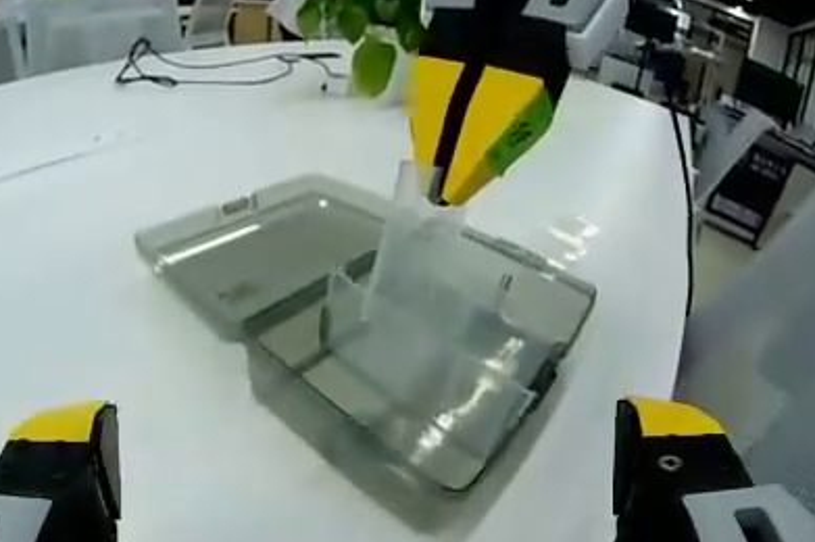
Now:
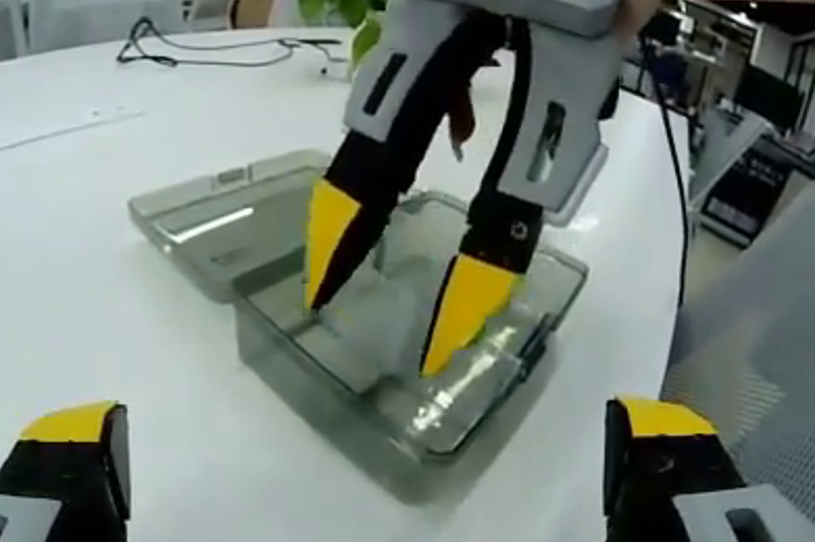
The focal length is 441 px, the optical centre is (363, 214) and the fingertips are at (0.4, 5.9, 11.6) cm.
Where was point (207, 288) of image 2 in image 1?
[218, 328]
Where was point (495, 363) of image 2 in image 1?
[505, 390]
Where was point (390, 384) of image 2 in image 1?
[400, 414]
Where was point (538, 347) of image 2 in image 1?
[549, 375]
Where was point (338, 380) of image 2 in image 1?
[347, 413]
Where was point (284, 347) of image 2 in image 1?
[293, 383]
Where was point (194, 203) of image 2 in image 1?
[200, 235]
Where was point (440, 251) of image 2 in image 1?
[451, 279]
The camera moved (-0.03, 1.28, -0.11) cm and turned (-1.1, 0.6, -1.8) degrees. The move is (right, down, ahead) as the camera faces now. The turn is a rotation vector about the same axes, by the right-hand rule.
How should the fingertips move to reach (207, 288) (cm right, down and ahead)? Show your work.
Same point in image 1: (218, 328)
Lens distortion: too large to triangulate
Depth by eye ≈ 19.3 cm
Right of the camera ≈ -7.2 cm
Down from the camera ≈ 3.4 cm
From the fingertips = (right, down, depth) - fingertips = (-7.2, 3.4, 19.3) - (0.4, 5.9, 11.6) = (-7.6, -2.5, 7.7) cm
Is that point where the fingertips would close? no
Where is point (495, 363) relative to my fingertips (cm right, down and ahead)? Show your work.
Same point in image 1: (505, 390)
Lens distortion: too large to triangulate
Depth by eye ≈ 16.3 cm
Right of the camera ≈ 5.3 cm
Down from the camera ≈ 5.9 cm
From the fingertips = (right, down, depth) - fingertips = (5.3, 5.9, 16.3) - (0.4, 5.9, 11.6) = (4.9, 0.0, 4.7) cm
Is that point where the fingertips would close? no
